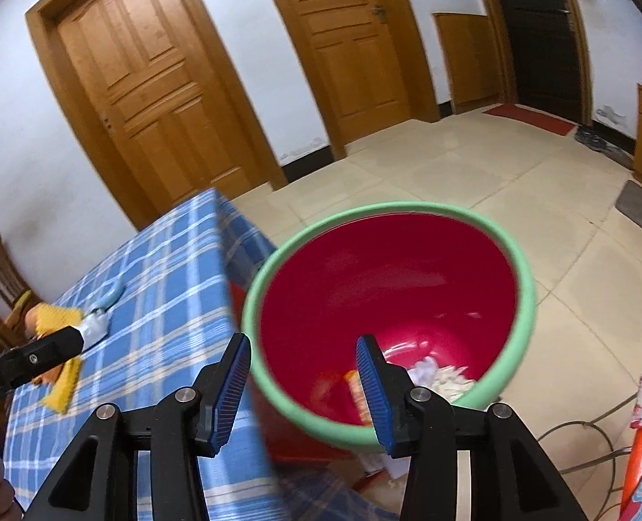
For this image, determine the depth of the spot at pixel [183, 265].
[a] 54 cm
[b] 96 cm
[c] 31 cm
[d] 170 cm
[c] 31 cm
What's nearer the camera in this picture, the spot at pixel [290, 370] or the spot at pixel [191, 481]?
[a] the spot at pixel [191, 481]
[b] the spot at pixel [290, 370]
[a] the spot at pixel [191, 481]
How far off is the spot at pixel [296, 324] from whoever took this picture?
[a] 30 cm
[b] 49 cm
[a] 30 cm
